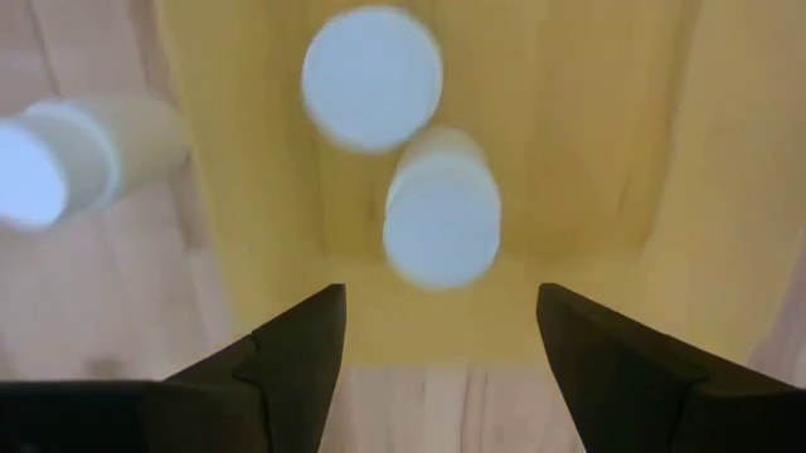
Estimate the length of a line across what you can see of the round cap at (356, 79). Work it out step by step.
Actual size ≈ 3.8 cm
Opposite edges: (302, 79), (441, 79)
Size in pixels = 441 - 302 = 139 px
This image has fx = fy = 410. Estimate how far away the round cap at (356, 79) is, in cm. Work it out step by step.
Depth = focal length * actual size / size in pixels = 410 * 3.8 / 139 = 11.2 cm
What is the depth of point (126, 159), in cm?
15.2
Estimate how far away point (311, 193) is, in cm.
19.9
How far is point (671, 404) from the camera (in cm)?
6.0
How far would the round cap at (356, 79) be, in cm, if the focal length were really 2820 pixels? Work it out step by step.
Depth = focal length * actual size / size in pixels = 2820 * 3.8 / 139 = 77.1 cm
